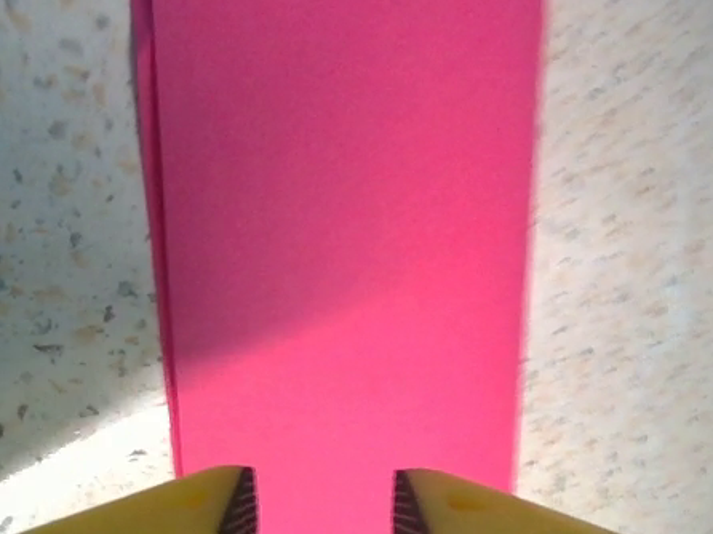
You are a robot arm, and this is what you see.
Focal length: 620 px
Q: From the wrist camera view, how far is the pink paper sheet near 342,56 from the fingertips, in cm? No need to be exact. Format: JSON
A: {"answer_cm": 8}
